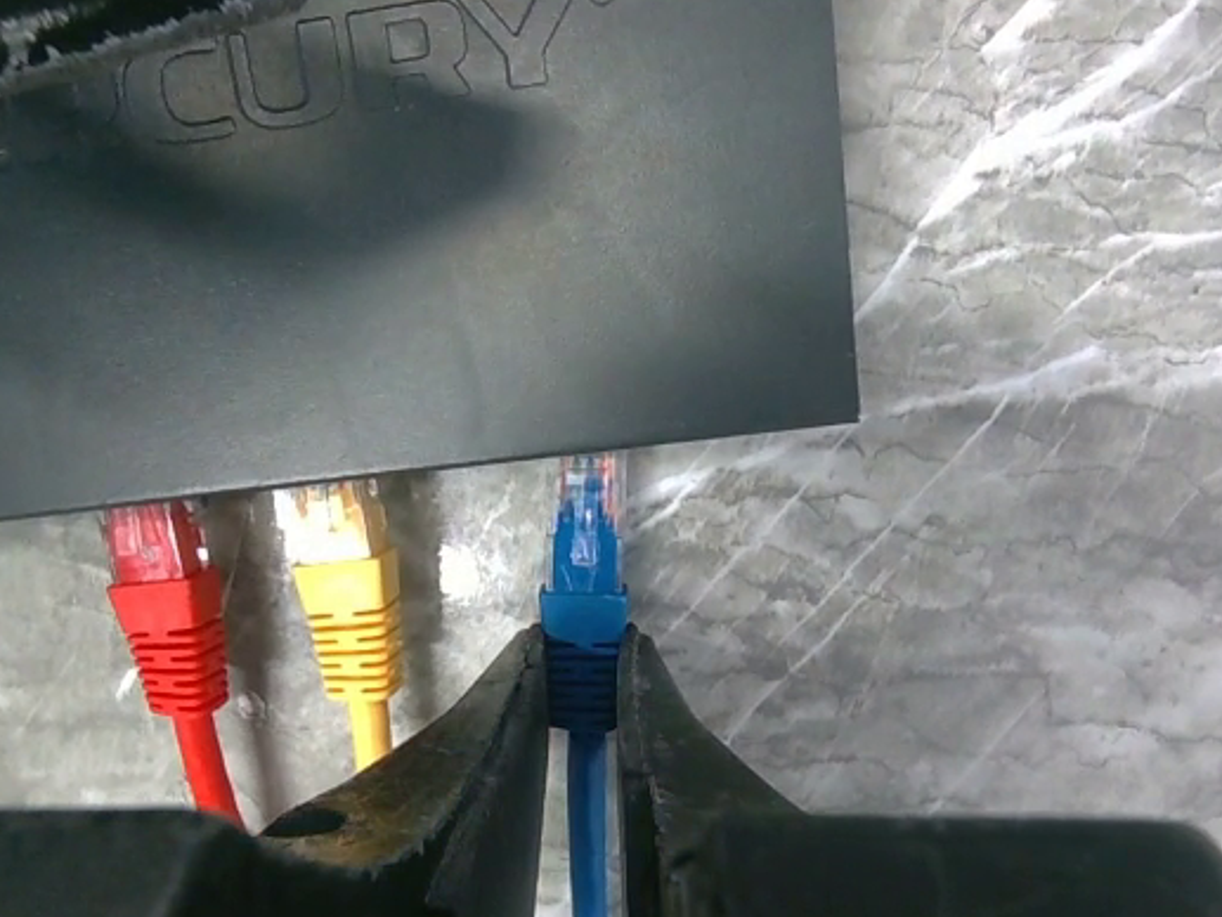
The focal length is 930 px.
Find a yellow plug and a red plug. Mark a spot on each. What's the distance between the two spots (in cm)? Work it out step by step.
Yellow plug: pixel (332, 523), depth ≈ 13.1 cm
Red plug: pixel (169, 592), depth ≈ 13.4 cm
Offset across the image ≈ 2.7 cm
Depth offset = 13.4 - 13.1 = 0.3 cm
Total distance = sqrt(offset across the image^2 + depth offset^2) = sqrt(2.7^2 + 0.3^2) = 2.7 cm
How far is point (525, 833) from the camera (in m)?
0.111
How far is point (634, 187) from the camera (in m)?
0.111
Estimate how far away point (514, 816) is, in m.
0.098
